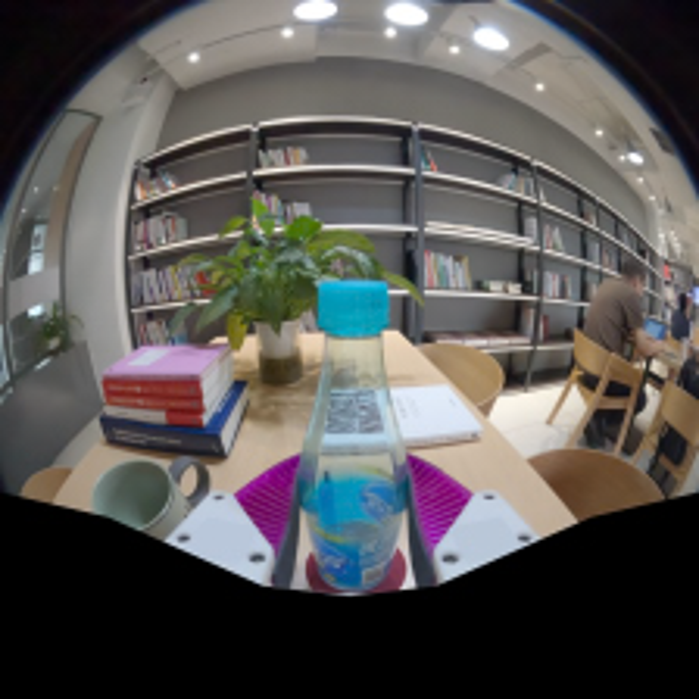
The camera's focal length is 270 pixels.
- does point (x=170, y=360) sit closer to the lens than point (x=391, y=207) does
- Yes.
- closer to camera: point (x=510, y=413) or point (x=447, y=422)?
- Point (x=447, y=422).
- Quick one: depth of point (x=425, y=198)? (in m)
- 1.77 m.
